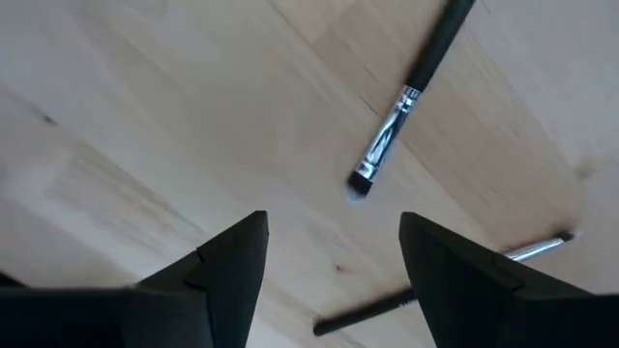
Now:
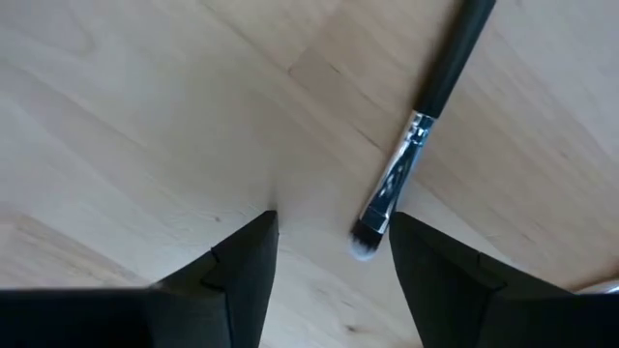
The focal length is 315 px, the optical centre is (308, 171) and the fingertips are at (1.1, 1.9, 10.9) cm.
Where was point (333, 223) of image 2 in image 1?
[331, 174]
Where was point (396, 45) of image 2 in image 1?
[395, 33]
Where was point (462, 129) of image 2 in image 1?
[440, 106]
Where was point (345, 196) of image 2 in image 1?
[343, 151]
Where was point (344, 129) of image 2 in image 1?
[350, 95]
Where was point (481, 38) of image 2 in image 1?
[459, 34]
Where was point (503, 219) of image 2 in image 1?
[467, 183]
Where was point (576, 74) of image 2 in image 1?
[528, 70]
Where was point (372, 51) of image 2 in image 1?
[377, 36]
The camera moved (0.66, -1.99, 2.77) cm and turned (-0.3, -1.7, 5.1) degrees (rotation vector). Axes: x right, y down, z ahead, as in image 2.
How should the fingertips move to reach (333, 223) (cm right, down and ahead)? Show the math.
Same point in image 1: (331, 174)
Lens distortion: small
Corrected for the turn = (331, 174) rotated by (0.3, 1.7, -5.1) degrees = (341, 170)
Parallax in y = 170 − 223 = -53 px
Pixels from centre = 170 − 171 = -1 px
Depth = (focal length × move down − pixels from centre × move ahead) / parallax = (315 × (-1.99) − (-1) × 2.77) / (-53) = (-626.85 − (-2.77)) / (-53) = -624.08 / (-53) = 11.8 cm
Right of the camera = (x − centre x) × depth / focal length = (333 − 308) × 11.8 / 315 = 0.9 cm
Down from the camera = (y − centre y) × depth / focal length = (223 − 171) × 11.8 / 315 = 1.9 cm
From the fingertips = (right, down, depth) − fingertips = (0.9, 1.9, 11.8) − (1.1, 1.9, 10.9) = (-0.2, 0.0, 0.9) cm
Would the fingertips close on that exact spot? maybe
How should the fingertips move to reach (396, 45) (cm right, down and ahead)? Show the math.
Same point in image 1: (395, 33)
Lens distortion: small
Corrected for the turn = (395, 33) rotated by (0.3, 1.7, -5.1) degrees = (392, 22)
Parallax in y = 22 − 45 = -23 px
Pixels from centre = 22 − 171 = -149 px
Depth = (focal length × move down − pixels from centre × move ahead) / parallax = (315 × (-1.99) − (-149) × 2.77) / (-23) = (-626.85 − (-412.73)) / (-23) = -214.12 / (-23) = 9.3 cm
Right of the camera = (x − centre x) × depth / focal length = (396 − 308) × 9.3 / 315 = 2.6 cm
Down from the camera = (y − centre y) × depth / focal length = (45 − 171) × 9.3 / 315 = -3.7 cm
From the fingertips = (right, down, depth) − fingertips = (2.6, -3.7, 9.3) − (1.1, 1.9, 10.9) = (1.5, -5.6, -1.6) cm
Would the fingertips close on that exact spot? no
